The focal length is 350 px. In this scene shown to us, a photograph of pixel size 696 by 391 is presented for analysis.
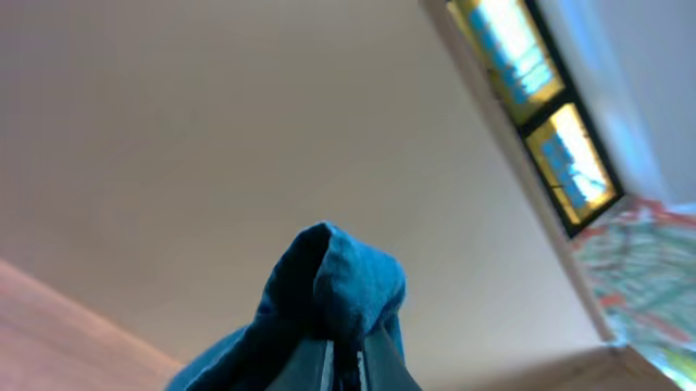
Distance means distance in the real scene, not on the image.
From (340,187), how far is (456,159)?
21.6 cm

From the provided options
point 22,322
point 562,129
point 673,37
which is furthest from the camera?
point 562,129

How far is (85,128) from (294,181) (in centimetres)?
31.5

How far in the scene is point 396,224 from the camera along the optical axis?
664mm

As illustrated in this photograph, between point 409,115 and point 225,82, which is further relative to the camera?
point 409,115

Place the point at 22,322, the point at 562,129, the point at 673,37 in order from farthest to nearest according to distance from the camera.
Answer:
the point at 562,129 → the point at 673,37 → the point at 22,322

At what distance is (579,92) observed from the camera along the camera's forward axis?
4.449 feet

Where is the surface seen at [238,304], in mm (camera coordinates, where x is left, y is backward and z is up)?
(210, -674, -207)

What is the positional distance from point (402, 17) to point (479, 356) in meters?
0.755

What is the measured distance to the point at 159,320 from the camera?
0.655m

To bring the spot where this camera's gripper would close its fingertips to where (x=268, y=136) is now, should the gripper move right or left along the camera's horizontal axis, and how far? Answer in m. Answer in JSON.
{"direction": "left", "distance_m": 0.127}

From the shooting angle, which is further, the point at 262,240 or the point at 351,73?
the point at 262,240

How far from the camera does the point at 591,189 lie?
1.568 meters

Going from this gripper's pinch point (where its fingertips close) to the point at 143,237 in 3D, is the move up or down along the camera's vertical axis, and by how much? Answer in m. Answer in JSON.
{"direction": "down", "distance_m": 0.035}

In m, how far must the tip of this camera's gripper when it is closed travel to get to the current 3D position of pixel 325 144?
0.507

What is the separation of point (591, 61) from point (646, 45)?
157 mm

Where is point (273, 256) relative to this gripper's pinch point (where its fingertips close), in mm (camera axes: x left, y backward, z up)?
(136, -551, -76)

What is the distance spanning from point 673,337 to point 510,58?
1302mm

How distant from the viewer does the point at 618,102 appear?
4.172ft

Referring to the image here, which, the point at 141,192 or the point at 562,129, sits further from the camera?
the point at 562,129

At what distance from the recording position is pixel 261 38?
0.510 m

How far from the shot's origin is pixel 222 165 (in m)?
0.567

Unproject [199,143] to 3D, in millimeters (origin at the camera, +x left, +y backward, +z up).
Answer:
(231, -548, 82)

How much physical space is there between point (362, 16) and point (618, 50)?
3.578 ft

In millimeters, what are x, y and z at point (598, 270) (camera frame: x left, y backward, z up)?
(-1174, -1637, -349)

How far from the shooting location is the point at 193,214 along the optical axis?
590 mm

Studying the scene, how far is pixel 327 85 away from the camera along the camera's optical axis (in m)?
0.552
